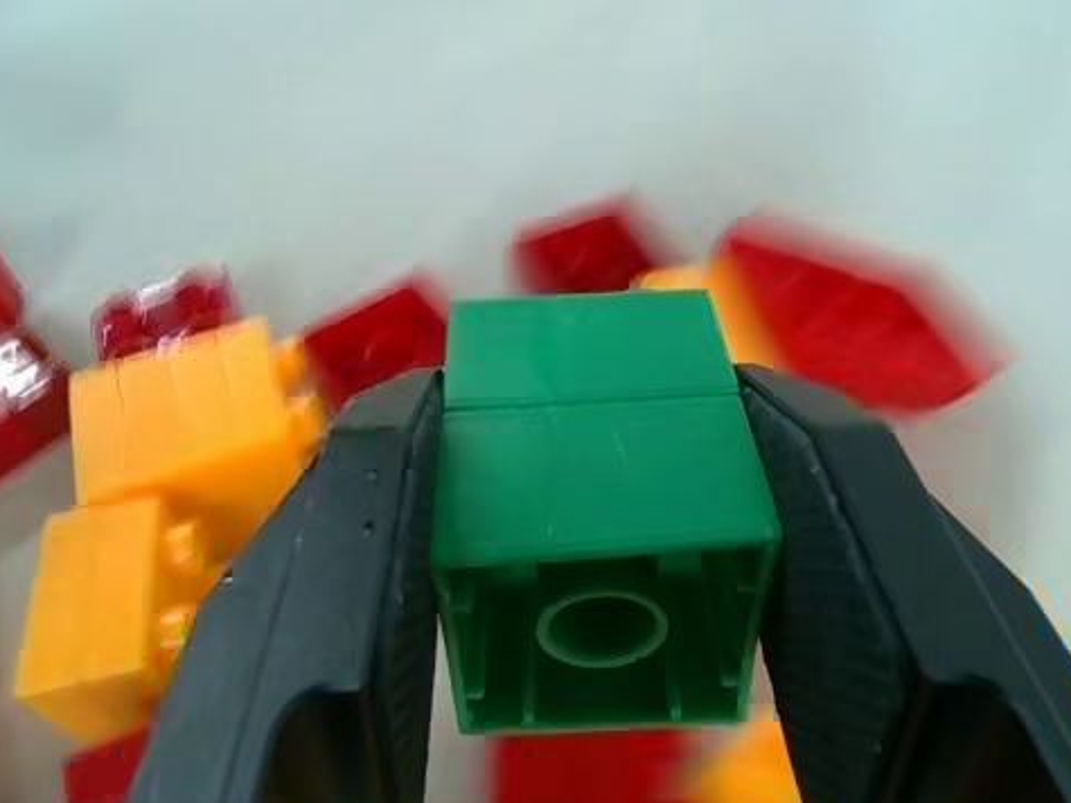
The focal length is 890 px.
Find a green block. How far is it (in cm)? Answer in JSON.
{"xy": [603, 506], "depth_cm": 7.8}
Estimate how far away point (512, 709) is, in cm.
8.7
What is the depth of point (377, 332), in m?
0.179
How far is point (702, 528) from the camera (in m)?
0.076
